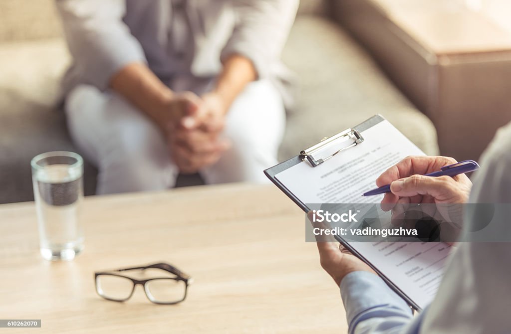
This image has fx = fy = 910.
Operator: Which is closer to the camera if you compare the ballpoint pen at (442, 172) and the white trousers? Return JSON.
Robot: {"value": "ballpoint pen"}
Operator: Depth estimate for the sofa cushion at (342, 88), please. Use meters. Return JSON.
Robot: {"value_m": 2.38}
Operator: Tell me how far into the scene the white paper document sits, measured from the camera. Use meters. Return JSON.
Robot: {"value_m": 1.21}
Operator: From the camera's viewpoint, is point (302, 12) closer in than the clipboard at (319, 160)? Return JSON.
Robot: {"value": false}
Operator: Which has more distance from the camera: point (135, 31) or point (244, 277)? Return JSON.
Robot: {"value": "point (135, 31)"}
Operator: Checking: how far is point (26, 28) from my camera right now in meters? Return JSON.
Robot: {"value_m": 2.57}
